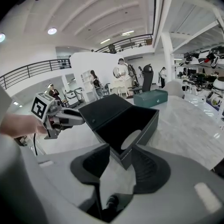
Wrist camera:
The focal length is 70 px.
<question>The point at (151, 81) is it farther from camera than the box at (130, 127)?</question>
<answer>yes</answer>
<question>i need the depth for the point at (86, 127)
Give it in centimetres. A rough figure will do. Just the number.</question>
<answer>41</answer>
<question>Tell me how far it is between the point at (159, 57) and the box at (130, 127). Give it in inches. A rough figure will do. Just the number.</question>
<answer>239</answer>
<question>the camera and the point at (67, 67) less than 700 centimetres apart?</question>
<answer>yes</answer>
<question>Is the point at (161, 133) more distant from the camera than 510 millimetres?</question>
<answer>no</answer>
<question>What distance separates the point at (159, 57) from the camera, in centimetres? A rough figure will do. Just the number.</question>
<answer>324</answer>
